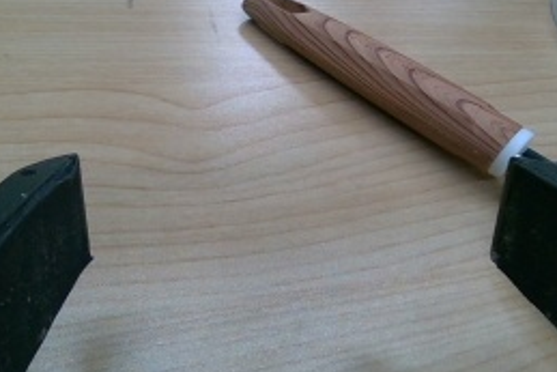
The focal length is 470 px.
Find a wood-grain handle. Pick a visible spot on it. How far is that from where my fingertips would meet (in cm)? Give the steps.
Where the fingertips would meet: at (283, 201), depth ~ 11.4 cm
Wood-grain handle: at (459, 121), depth ~ 15.1 cm
Forward = object depth - fingertip depth = 15.1 - 11.4 = 3.7 cm
Right of the fingertips ~ 6.1 cm
Down from the fingertips ~ -2.3 cm
Total distance = sqrt(forward**2 + right**2 + down**2) = sqrt(3.7**2 + 6.1**2 + (-2.3)**2) = 7.5 cm
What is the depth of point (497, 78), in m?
0.198
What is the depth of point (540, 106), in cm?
18.9
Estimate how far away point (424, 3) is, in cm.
23.3
